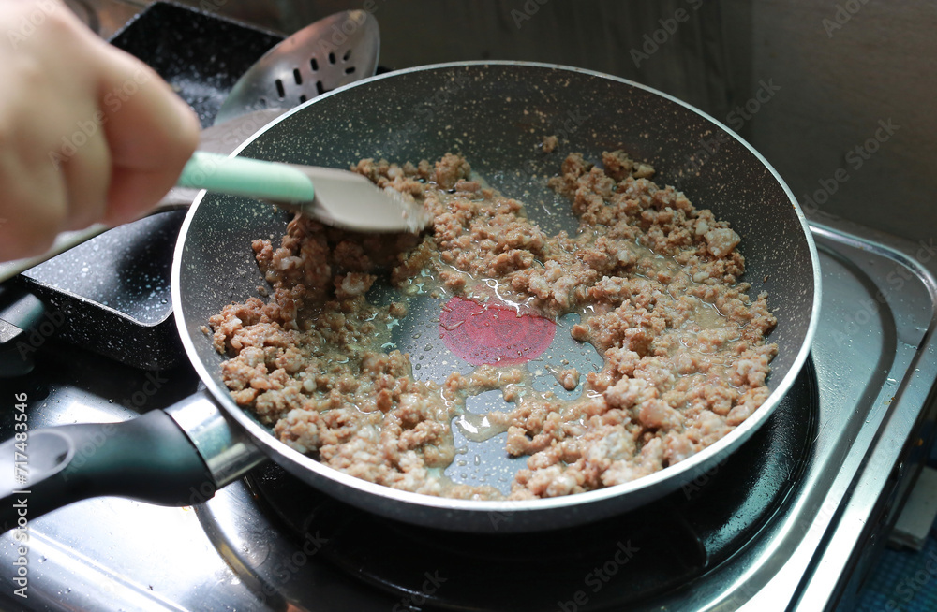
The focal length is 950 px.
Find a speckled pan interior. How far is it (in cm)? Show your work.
Position in the image: (520, 170)
Edges: (211, 194), (792, 198)
Size in the image = sqrt((792 - 211)**2 + (198 - 194)**2) = 581 px
Real size ~ 26.7 cm
Depth = focal length * real size / size in the image = 950 * 26.7 / 581 = 43.7 cm
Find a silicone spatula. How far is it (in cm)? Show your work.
Position in the image: (308, 192)
Edges: (186, 164), (428, 220)
Size in the image = sqrt((428 - 186)**2 + (220 - 164)**2) = 248 px
Real size ~ 9.7 cm
Depth = focal length * real size / size in the image = 950 * 9.7 / 248 = 37.2 cm
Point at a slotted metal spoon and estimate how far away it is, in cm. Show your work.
Position in the image: (308, 65)
Edges: (215, 119), (378, 29)
Size in the image = sqrt((378 - 215)**2 + (119 - 29)**2) = 186 px
Real size ~ 9.4 cm
Depth = focal length * real size / size in the image = 950 * 9.4 / 186 = 48.0 cm
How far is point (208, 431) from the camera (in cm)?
31.5
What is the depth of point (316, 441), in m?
0.35
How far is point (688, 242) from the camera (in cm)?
41.8
